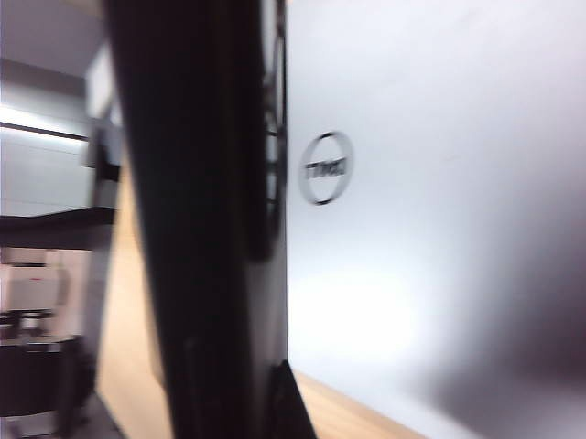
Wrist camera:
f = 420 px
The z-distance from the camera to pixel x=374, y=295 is 19.5 cm.
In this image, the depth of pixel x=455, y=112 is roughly 16.8 cm.
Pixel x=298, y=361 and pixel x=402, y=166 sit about 12.5 cm from each other.
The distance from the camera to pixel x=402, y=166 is 18.7 cm.
